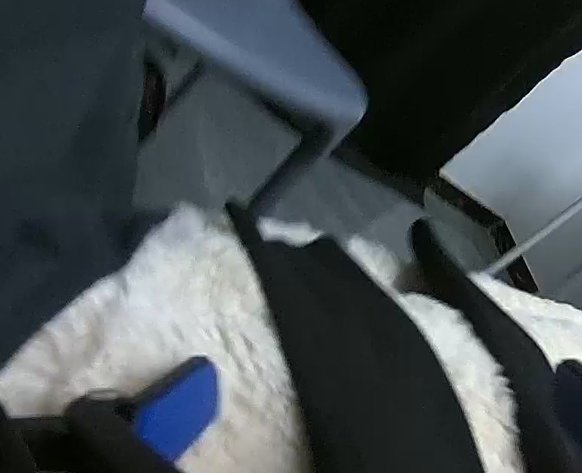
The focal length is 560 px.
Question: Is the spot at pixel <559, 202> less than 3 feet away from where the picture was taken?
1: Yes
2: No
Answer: 2

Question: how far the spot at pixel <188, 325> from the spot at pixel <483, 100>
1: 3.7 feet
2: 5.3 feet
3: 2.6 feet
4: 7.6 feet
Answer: 2

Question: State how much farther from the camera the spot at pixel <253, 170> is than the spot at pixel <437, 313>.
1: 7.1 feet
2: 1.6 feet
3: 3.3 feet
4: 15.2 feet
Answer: 3

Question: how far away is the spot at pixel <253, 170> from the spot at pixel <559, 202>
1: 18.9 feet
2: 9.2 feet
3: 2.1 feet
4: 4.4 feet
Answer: 4

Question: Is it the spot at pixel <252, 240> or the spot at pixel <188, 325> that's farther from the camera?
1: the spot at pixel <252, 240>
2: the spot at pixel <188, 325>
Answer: 1

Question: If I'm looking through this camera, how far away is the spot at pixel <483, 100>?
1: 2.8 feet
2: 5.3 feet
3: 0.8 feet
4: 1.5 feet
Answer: 2

